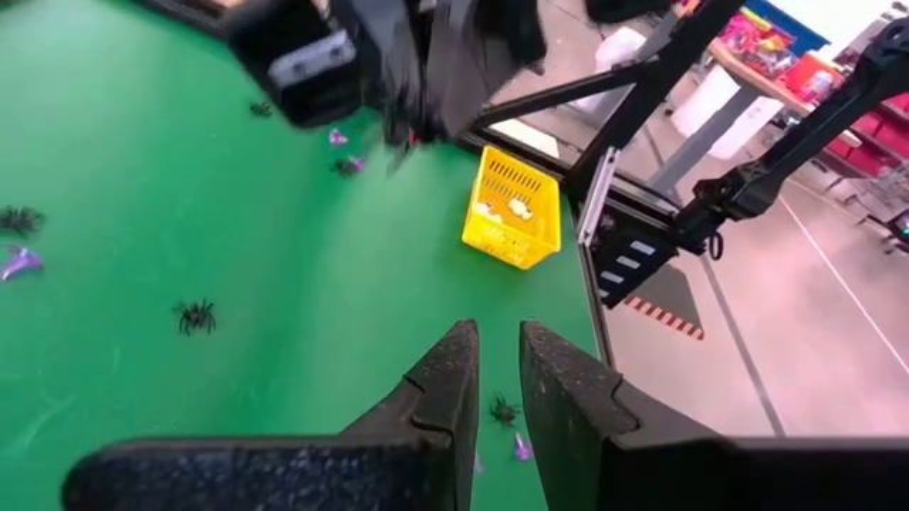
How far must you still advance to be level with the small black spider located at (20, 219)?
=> 9.0 inches
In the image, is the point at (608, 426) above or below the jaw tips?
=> below
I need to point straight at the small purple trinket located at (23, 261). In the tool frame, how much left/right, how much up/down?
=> left 12.4 inches, down 2.2 inches
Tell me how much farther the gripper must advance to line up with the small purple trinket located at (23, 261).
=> 7.9 inches
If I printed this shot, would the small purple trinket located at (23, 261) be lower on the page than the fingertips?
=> no
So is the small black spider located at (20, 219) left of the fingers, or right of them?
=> left
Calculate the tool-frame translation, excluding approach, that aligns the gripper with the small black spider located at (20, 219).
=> left 13.2 inches, down 1.2 inches
